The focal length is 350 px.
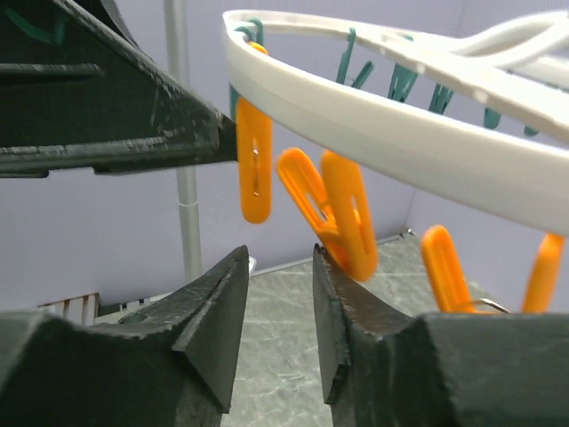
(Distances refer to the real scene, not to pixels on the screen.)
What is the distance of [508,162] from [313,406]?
49.8cm

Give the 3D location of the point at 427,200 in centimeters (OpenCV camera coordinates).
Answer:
(32.0, -2.6, 82.2)

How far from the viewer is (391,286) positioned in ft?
2.28

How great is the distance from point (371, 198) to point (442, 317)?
2.557 feet

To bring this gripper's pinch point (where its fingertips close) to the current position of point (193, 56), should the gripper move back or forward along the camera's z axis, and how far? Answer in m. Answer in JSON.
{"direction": "forward", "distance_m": 0.352}

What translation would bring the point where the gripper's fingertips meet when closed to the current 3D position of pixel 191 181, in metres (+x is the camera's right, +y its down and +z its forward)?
(-0.112, -0.054, 0.263)

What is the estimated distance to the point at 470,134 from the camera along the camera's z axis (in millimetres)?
74

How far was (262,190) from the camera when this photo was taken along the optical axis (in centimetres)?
13.0

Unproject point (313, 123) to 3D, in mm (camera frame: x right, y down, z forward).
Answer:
(6, -25, 98)

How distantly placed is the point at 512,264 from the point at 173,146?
71.5 centimetres

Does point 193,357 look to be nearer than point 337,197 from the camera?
Yes

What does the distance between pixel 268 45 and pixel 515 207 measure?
1.758 ft

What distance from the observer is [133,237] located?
23.98 inches

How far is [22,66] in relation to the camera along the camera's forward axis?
0.09 m

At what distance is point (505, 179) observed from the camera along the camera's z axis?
2.86 inches

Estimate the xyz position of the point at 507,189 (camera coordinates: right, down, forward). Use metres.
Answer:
(0.046, -0.005, 0.073)

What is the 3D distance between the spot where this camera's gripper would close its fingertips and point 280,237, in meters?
0.59

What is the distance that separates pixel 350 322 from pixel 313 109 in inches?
2.23

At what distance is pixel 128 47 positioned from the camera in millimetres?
94

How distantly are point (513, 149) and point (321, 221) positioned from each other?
76 millimetres

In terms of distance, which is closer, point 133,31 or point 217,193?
point 133,31

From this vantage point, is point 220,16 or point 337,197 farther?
point 220,16

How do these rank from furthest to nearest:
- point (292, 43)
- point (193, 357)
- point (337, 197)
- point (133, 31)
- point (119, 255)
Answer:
point (119, 255), point (292, 43), point (133, 31), point (337, 197), point (193, 357)

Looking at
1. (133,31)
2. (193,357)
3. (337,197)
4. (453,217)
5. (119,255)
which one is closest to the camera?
(193,357)

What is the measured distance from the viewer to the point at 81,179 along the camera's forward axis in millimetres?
528

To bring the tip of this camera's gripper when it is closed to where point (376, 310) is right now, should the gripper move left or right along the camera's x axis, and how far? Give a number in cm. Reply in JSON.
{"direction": "right", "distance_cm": 2.5}

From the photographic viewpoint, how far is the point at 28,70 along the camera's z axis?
91 millimetres
